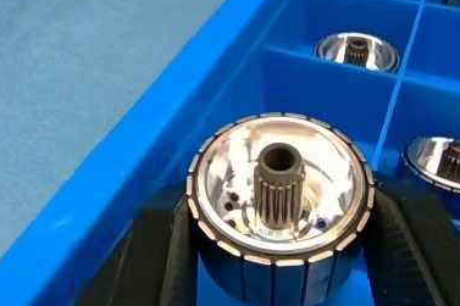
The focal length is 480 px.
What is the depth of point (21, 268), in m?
0.095
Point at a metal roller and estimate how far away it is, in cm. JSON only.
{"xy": [281, 207], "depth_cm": 8.9}
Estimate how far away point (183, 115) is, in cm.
13.1
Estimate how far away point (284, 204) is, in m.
0.089
